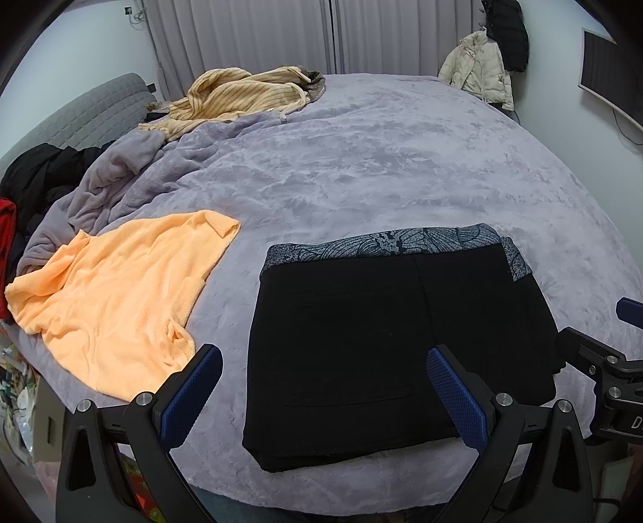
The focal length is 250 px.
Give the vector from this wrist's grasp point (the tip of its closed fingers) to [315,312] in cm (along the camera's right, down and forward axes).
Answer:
(-0.6, -0.4, 7.2)

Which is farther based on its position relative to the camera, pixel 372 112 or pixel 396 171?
pixel 372 112

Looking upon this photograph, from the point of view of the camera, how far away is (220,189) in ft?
1.425

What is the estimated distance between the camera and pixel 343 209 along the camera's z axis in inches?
14.22

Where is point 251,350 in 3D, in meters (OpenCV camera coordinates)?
(-0.060, 0.064, 0.197)

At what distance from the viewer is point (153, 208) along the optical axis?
1.476 feet

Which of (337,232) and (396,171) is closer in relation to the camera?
(337,232)

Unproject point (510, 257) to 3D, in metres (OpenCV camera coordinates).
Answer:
(0.206, -0.019, 0.217)

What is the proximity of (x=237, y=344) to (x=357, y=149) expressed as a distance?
432mm

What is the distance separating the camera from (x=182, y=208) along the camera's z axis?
0.426 m

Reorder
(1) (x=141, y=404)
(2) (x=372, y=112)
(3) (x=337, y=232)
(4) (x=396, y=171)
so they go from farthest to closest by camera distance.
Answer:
(2) (x=372, y=112)
(4) (x=396, y=171)
(3) (x=337, y=232)
(1) (x=141, y=404)

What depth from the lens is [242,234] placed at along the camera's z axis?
1.190 feet

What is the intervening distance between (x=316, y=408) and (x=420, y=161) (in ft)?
1.490

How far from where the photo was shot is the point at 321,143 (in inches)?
19.43

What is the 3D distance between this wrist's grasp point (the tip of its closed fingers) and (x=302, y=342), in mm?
64

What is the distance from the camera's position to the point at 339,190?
1.287 ft

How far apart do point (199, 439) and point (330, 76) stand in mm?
1579

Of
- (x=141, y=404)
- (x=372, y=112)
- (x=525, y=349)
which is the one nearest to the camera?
(x=141, y=404)

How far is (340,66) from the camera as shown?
4.416ft

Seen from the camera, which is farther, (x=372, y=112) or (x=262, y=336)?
(x=372, y=112)

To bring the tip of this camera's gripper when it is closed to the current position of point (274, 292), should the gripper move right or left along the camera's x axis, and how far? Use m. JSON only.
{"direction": "left", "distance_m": 0.044}

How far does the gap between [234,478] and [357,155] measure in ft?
1.767

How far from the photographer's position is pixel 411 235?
0.232 metres

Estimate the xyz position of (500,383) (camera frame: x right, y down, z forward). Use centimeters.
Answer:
(13.7, 8.4, 14.4)

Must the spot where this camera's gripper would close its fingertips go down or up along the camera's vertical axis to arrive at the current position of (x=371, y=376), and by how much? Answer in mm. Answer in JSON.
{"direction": "down", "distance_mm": 39}

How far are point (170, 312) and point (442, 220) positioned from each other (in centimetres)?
38.4

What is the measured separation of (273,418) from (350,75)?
1.528m
